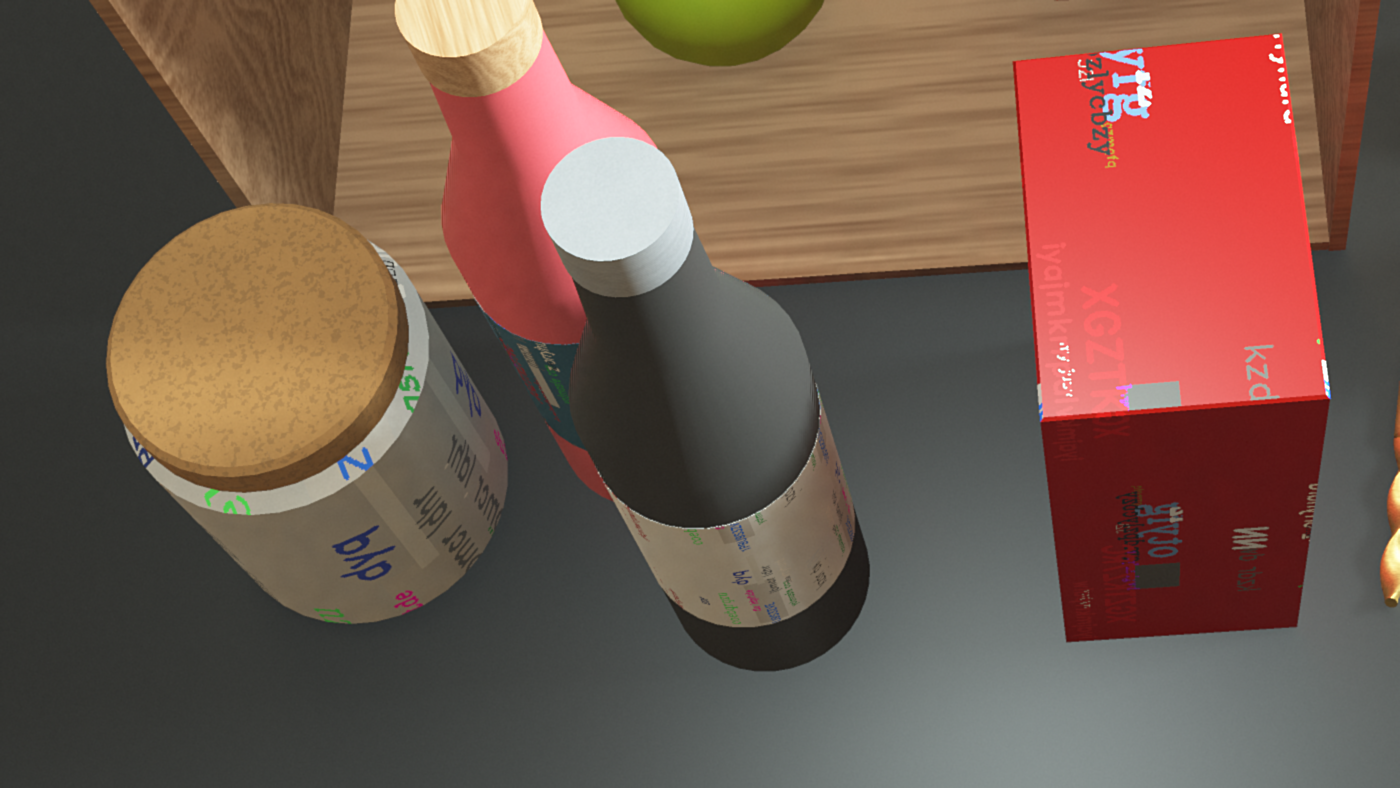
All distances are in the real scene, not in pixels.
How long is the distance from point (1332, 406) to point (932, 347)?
120 mm

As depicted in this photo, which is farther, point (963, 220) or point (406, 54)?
point (406, 54)

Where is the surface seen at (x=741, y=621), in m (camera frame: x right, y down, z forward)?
(0.011, 0.063, 0.670)

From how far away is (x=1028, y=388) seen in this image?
28.84 inches

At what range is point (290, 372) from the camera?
2.119ft

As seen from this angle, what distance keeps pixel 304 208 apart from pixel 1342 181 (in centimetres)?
29.4

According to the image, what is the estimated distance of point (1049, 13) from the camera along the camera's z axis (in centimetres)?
78.0

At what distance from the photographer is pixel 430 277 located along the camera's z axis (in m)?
0.779

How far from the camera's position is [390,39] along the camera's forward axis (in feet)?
2.693

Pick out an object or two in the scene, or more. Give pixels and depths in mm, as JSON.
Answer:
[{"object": "box", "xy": [1173, 335], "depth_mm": 559}]

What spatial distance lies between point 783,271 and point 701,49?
74 millimetres

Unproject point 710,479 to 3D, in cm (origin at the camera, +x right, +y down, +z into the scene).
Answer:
(0.3, 2.1, 58.3)

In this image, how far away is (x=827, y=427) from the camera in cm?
62.9

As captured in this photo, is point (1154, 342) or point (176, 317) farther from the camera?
point (176, 317)

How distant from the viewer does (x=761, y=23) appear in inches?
29.50

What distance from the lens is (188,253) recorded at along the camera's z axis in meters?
0.667

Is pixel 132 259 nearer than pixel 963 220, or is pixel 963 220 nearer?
pixel 963 220

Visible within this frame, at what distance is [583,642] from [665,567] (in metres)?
0.086
